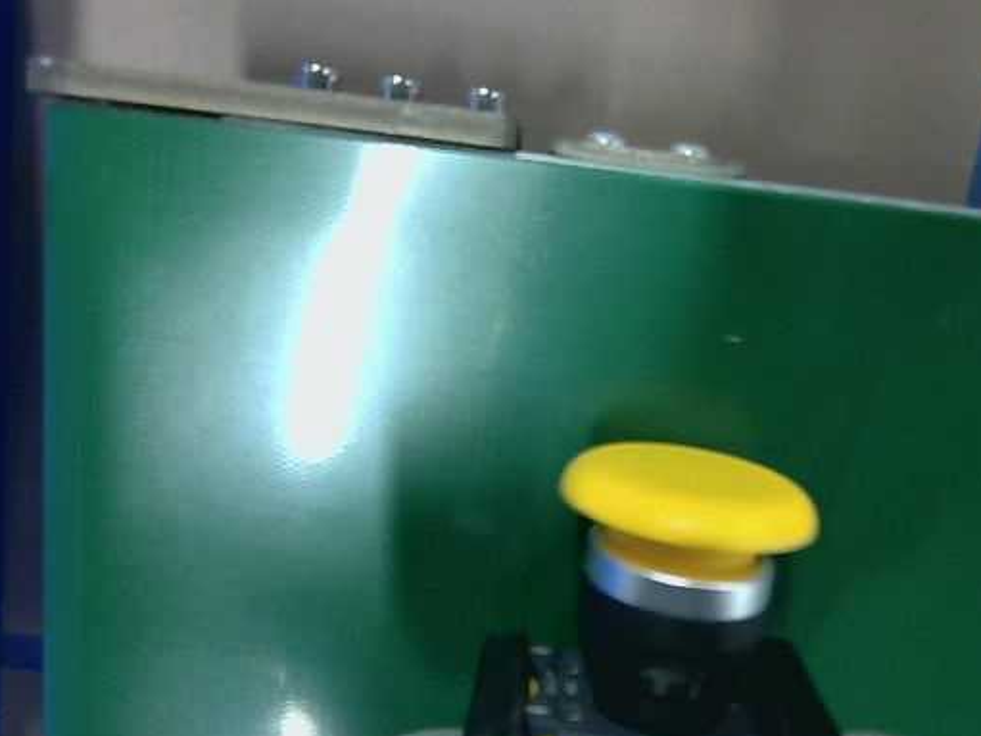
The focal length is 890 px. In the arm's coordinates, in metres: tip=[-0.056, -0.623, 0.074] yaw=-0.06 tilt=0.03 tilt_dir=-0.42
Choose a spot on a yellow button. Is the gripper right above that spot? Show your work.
Yellow button: pixel (657, 490)
Spot straight below the gripper: (652, 688)
Error right in the picture: about -0.001 m
Error up in the picture: about 0.042 m
Picture right, in the arm's axes = (cos(yaw), sin(yaw)) = (cos(-0.06), sin(-0.06)) = (0.998, -0.060)
Picture up, in the arm's axes = (-sin(yaw), cos(yaw)) = (0.060, 0.998)
Move = error right * picture right + error up * picture up = -0.001 * (0.998, -0.060) + 0.042 * (0.060, 0.998) = (0.002, 0.042) m
New position = tip + move = (-0.056, -0.623) + (0.002, 0.042) = (-0.054, -0.581) m
Distance to move = sqrt(0.002^2 + 0.042^2) = 0.042 m
Lined up (within 0.02 m)? 0.042 >= 0.02, so no
